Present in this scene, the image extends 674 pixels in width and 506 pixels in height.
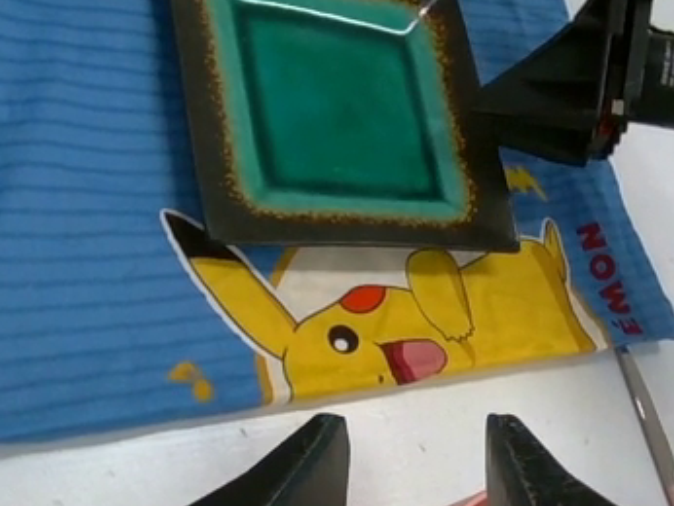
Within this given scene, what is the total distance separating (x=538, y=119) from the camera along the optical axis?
1.530 ft

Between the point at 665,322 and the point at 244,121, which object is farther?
the point at 665,322

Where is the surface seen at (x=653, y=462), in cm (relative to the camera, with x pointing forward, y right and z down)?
(50.9, 22.6, 14.9)

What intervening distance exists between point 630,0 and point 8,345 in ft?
1.266

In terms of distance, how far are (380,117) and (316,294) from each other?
0.135m

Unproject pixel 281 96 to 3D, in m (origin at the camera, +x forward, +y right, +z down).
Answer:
(0.464, -0.030, -0.090)

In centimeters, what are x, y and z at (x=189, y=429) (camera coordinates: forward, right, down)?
(37.1, -7.0, 8.5)

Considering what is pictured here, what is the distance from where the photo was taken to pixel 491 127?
51.3 centimetres

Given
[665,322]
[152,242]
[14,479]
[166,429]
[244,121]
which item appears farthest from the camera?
[665,322]

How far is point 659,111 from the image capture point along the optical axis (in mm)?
464

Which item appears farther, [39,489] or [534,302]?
[534,302]

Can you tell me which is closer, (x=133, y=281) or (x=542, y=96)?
(x=133, y=281)

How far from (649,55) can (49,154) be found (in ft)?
1.110

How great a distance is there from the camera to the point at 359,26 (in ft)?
1.685

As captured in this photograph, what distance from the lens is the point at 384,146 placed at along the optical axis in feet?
1.597

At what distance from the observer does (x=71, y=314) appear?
0.359m

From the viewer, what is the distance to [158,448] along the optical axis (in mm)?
360

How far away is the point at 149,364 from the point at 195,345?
0.025m

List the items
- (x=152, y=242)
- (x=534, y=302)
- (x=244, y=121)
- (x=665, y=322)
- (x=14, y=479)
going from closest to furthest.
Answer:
(x=14, y=479) < (x=152, y=242) < (x=244, y=121) < (x=534, y=302) < (x=665, y=322)

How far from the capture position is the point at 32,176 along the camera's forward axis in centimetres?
37.8

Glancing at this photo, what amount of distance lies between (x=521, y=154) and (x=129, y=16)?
276 mm

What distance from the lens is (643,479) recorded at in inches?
19.60

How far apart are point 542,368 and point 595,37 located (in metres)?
0.210
